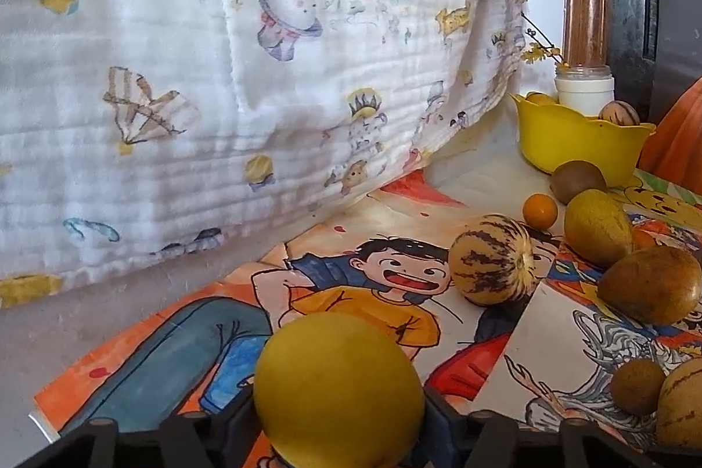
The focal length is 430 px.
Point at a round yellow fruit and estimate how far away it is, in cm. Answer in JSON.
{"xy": [339, 398], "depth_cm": 11.7}
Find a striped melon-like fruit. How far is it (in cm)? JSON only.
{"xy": [490, 259], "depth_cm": 21.8}
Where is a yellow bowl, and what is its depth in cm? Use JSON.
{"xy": [555, 136], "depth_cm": 45.3}
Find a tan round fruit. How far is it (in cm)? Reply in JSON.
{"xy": [636, 385], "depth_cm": 15.6}
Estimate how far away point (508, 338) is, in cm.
21.3
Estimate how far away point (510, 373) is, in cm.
18.9
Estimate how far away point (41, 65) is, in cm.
9.9
